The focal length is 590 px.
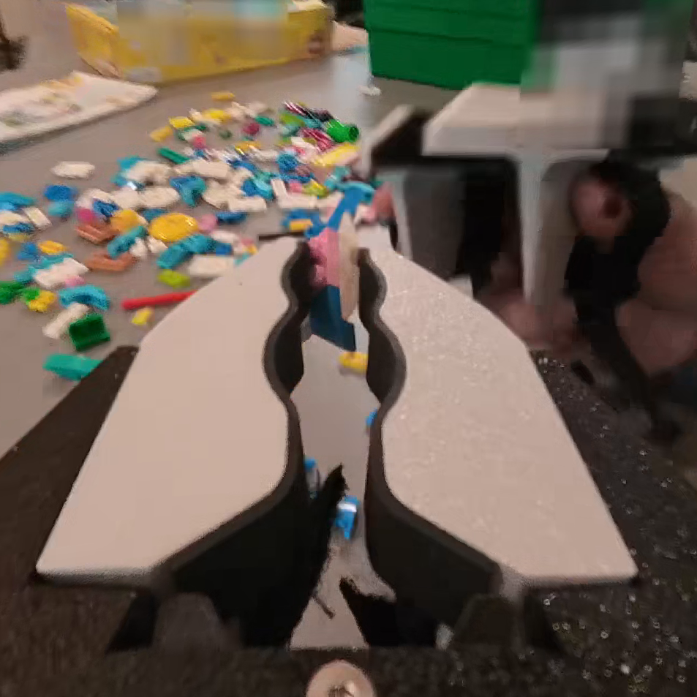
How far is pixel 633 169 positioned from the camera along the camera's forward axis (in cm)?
16.8

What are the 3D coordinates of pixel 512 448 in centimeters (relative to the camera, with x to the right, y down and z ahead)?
(2.2, 1.2, 8.0)

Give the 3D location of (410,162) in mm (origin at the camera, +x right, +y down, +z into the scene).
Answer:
(17, -51, 154)

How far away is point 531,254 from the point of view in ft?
0.517

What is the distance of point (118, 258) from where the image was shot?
33.4cm

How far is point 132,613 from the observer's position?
0.063 meters

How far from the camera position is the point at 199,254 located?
34.4cm

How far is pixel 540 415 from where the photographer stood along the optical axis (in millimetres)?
85

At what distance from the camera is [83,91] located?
0.576 metres

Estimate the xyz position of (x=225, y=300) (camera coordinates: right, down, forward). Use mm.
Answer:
(-22, -10, 105)

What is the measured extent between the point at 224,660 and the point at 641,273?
0.620 ft

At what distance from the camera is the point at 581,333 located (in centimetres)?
18.8

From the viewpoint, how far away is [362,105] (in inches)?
22.29
